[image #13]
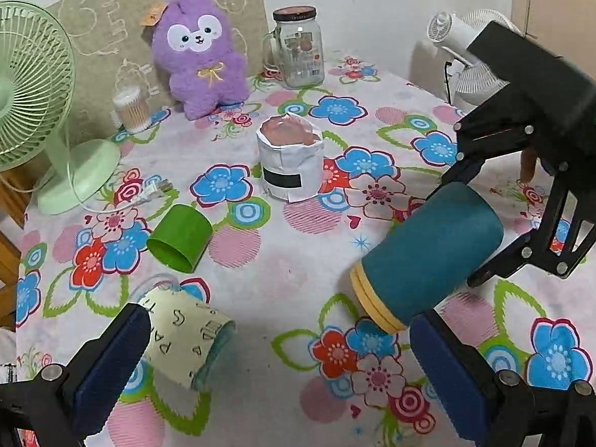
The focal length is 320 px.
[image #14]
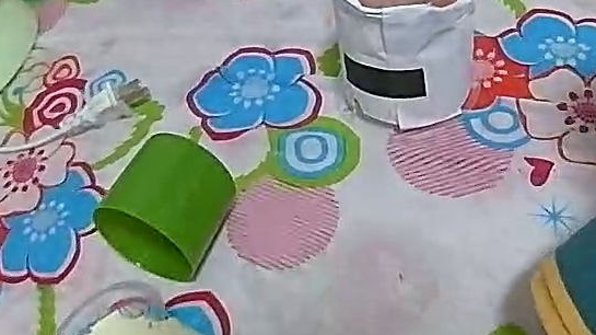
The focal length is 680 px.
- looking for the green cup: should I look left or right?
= left
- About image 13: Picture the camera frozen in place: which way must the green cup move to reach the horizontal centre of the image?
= right
